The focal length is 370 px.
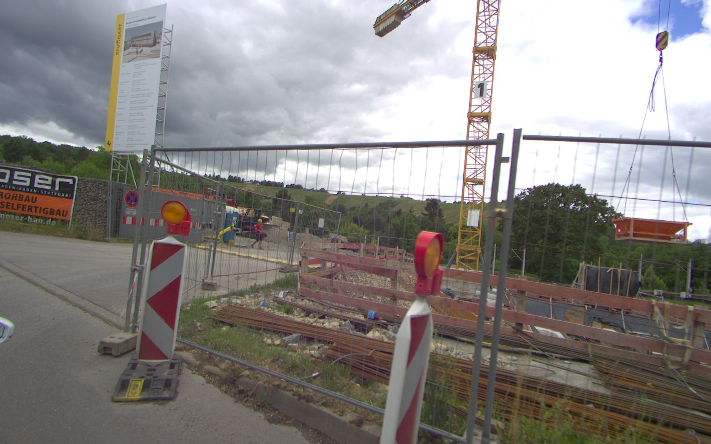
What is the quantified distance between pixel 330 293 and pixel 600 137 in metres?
9.32

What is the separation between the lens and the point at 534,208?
2.06m

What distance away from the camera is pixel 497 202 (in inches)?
84.4

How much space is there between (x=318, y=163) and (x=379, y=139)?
567mm

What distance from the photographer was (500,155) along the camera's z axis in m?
2.14

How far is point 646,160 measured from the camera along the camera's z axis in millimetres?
1849

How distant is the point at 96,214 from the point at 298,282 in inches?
341

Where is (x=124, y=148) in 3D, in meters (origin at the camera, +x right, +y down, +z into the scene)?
(-9.33, -3.21, 14.70)

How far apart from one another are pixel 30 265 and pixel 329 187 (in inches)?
289

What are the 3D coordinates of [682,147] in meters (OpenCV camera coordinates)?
(1.58, -0.39, 1.78)

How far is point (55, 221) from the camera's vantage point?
11754mm

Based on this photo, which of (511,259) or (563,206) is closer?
(511,259)

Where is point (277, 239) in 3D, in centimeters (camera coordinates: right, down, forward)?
(-761, 72, 3511)

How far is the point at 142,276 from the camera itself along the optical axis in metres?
7.19

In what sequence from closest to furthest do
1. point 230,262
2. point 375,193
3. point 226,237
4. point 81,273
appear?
point 375,193
point 81,273
point 230,262
point 226,237

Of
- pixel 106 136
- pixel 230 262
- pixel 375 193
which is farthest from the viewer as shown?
pixel 106 136

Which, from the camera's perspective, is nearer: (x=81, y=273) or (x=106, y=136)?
(x=81, y=273)

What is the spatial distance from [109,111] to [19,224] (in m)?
5.91

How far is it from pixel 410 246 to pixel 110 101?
63646 mm

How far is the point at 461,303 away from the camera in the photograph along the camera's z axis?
576 cm

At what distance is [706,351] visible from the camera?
4527 mm

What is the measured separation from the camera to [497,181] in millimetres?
2147

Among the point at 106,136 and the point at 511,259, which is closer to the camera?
the point at 511,259
